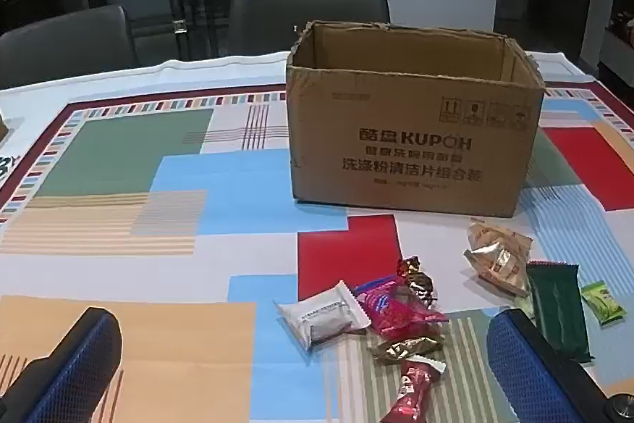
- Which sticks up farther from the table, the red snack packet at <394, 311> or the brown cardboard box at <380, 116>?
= brown cardboard box
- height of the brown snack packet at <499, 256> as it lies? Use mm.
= 40
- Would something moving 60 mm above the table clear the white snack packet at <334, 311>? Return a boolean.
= True
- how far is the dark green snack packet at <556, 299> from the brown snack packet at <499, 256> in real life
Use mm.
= 64
